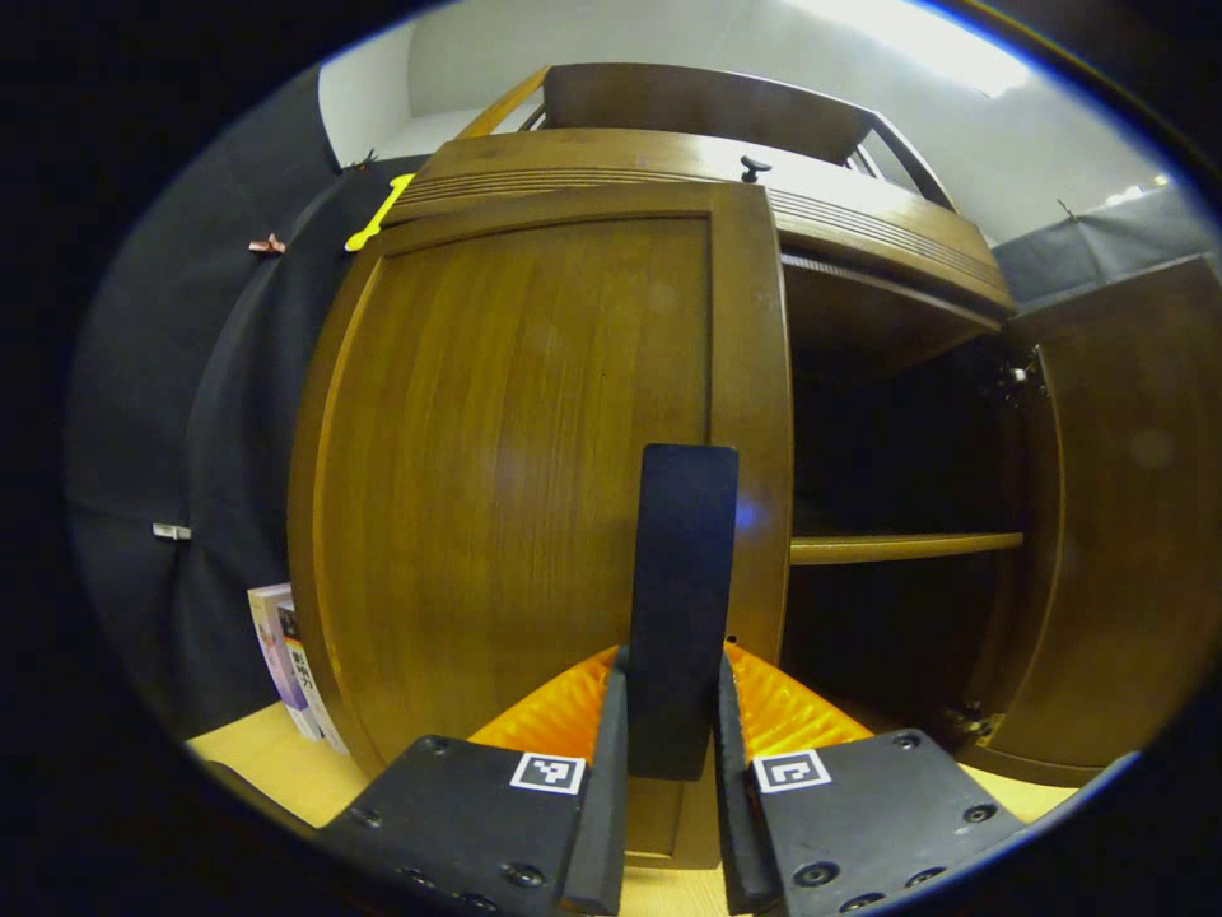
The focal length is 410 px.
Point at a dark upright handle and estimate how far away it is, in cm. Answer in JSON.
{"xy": [684, 561], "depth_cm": 11.2}
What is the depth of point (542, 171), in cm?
21.3
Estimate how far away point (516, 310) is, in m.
0.17
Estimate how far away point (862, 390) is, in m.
0.54
